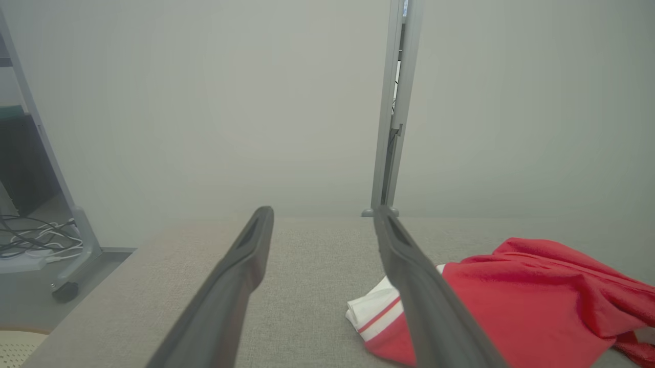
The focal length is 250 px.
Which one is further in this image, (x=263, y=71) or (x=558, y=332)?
(x=263, y=71)

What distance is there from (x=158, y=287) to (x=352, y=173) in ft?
1.79

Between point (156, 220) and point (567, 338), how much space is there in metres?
0.99

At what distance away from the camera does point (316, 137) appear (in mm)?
698

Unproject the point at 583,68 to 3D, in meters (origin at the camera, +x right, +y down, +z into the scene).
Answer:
(0.665, -0.331, 0.610)

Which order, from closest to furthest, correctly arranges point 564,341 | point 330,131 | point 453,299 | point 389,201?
1. point 453,299
2. point 564,341
3. point 330,131
4. point 389,201

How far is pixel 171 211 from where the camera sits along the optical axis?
2.649 feet

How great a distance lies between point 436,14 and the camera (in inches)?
22.62

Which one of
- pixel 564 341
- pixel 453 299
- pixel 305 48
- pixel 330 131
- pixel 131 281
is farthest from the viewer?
pixel 330 131

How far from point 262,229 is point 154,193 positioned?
862mm

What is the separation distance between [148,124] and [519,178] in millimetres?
1096

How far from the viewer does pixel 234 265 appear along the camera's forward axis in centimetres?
7.7

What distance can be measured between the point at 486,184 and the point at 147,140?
1.01 m

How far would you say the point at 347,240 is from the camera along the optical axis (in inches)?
16.48

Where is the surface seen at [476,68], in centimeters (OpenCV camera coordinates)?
(37.7, -32.4, 62.3)

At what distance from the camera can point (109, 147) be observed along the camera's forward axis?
2.340 feet

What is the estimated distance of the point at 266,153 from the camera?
28.24 inches

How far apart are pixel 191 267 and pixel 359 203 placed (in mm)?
529

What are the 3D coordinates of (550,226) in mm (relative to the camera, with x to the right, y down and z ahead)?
(442, 61, 480)

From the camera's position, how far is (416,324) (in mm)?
66

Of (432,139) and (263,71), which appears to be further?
(432,139)

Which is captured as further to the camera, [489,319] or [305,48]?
[305,48]

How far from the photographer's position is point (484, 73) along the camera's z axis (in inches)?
24.69
